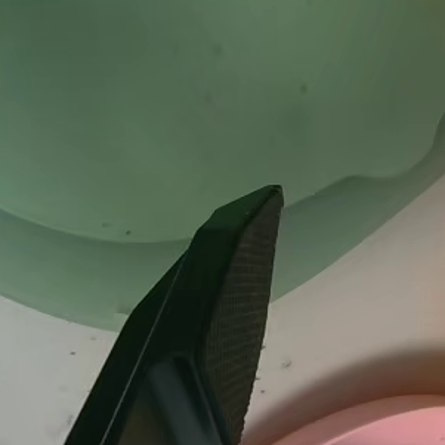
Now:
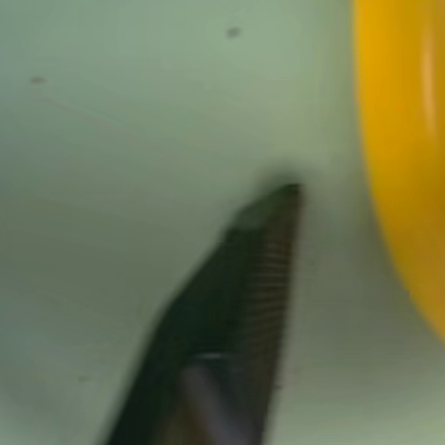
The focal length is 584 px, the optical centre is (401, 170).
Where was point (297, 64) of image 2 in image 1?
out of view
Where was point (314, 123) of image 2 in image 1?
out of view
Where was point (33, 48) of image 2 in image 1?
out of view
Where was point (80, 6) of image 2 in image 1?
out of view
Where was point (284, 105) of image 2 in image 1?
out of view
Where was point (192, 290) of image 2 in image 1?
on the gripper
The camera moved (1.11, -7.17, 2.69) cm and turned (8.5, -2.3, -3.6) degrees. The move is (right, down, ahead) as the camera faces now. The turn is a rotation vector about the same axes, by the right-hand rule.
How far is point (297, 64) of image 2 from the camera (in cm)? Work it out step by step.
In image 1: out of view, so can't triangulate
Depth by eye ≈ 12.3 cm
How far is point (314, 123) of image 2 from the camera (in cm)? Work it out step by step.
In image 1: out of view, so can't triangulate
Depth by eye ≈ 12.8 cm
